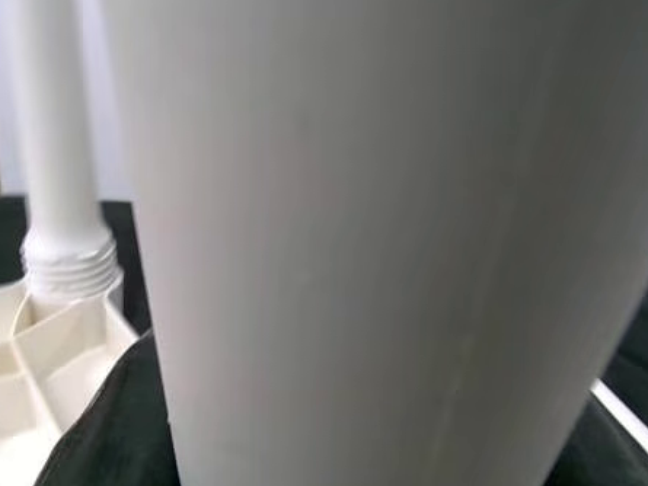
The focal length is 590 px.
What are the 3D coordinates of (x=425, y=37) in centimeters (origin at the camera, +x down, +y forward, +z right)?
(-1.4, 4.1, 0.7)

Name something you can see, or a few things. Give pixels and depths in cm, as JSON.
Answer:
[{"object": "upright table leg", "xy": [385, 217], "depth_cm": 4.7}]

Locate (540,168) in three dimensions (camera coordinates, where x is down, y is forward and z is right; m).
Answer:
(-0.006, 0.046, 0.016)

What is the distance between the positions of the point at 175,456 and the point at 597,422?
4.7 cm

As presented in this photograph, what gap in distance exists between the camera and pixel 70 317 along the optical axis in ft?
1.189

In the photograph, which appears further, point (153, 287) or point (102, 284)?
point (102, 284)

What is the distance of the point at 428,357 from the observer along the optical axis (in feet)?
0.175

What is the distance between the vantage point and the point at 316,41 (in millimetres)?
41

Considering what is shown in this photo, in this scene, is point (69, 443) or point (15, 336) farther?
point (15, 336)

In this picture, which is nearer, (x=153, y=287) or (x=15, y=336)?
(x=153, y=287)

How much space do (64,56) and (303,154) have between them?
33.5 centimetres

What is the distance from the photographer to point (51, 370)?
14.00 inches

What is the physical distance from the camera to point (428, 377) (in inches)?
2.14

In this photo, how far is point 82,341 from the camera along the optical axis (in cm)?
37.3

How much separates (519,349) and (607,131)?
0.067 feet

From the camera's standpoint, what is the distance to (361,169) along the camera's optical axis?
0.045 m

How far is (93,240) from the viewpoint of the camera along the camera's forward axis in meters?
0.374
